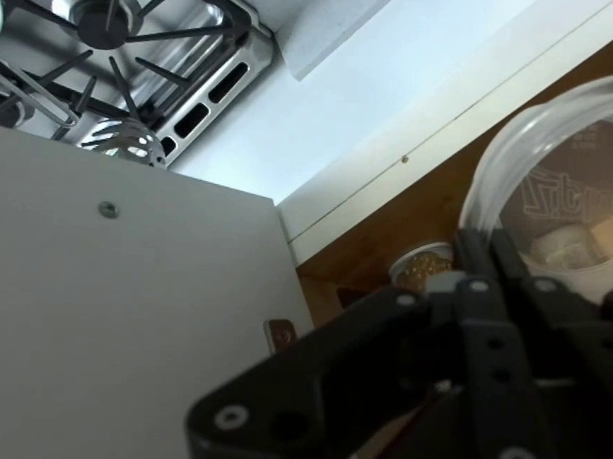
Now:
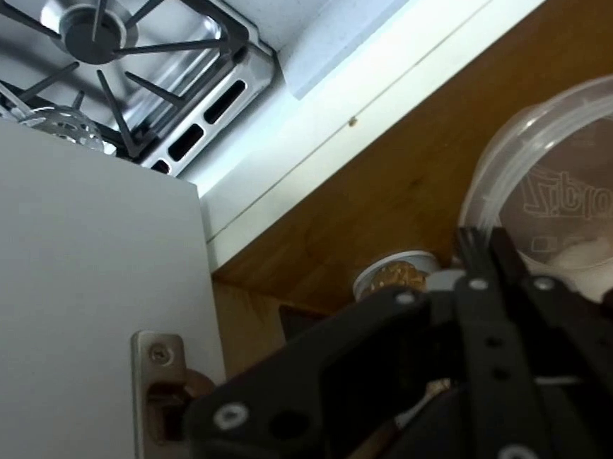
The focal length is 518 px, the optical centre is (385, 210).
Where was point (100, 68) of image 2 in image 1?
[111, 54]
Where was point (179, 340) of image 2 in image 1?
[289, 323]
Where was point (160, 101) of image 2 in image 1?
[164, 81]
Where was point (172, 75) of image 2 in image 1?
[176, 56]
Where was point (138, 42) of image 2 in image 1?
[143, 26]
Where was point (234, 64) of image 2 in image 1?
[237, 47]
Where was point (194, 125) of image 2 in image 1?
[199, 104]
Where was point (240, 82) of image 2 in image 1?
[242, 64]
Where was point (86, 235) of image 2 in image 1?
[219, 251]
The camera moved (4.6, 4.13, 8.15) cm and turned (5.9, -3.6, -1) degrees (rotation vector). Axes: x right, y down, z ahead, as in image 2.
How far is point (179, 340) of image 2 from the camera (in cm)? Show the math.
Same point in image 1: (289, 323)
Lens distortion: small
With the camera's turn undone = (289, 323) rotated by (-5.9, 3.6, 1) degrees = (318, 377)
Disparity in x = 318 - 179 = 139 px
Pixels from centre = 318 - 385 = -67 px
Depth = (focal length · move right - pixels from centre · move ahead) / disparity = (518 · 4.6 - (-67) · 8.15) / 139 = (2382.8 - (-546.05)) / 139 = 2928.85 / 139 = 21.1 cm
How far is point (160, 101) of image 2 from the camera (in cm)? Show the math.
Same point in image 1: (164, 81)
Lens distortion: small
With the camera's turn undone = (164, 81) rotated by (-5.9, 3.6, 1) degrees = (207, 135)
Disparity in x = 207 - 160 = 47 px
Pixels from centre = 207 - 385 = -178 px
Depth = (focal length · move right - pixels from centre · move ahead) / disparity = (518 · 4.6 - (-178) · 8.15) / 47 = (2382.8 - (-1450.7)) / 47 = 3833.5 / 47 = 81.6 cm
